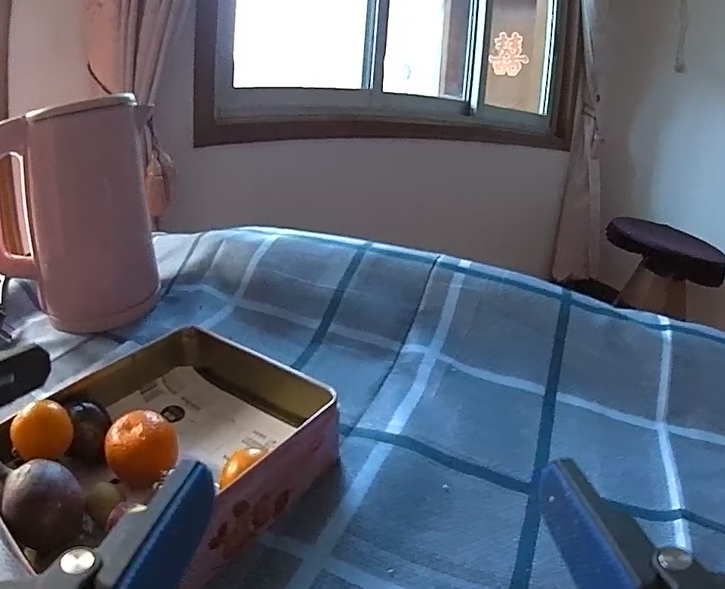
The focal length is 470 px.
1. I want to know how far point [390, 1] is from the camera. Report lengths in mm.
1366 mm
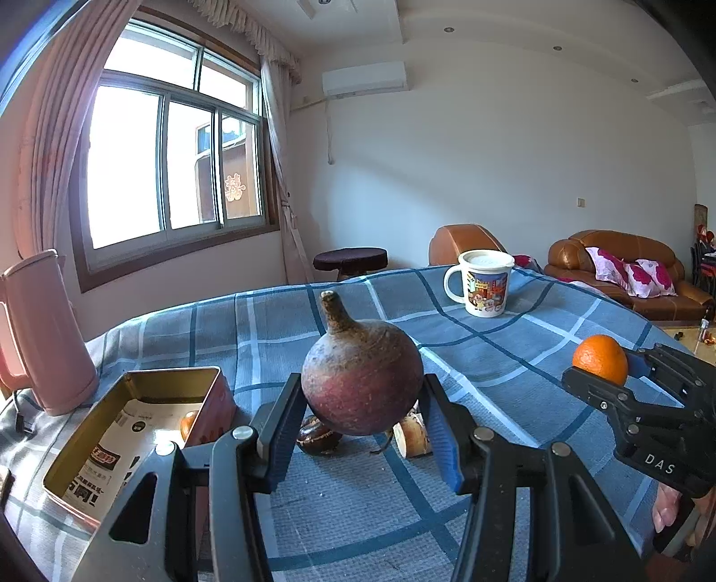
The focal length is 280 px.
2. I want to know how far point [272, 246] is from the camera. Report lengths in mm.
2272 mm
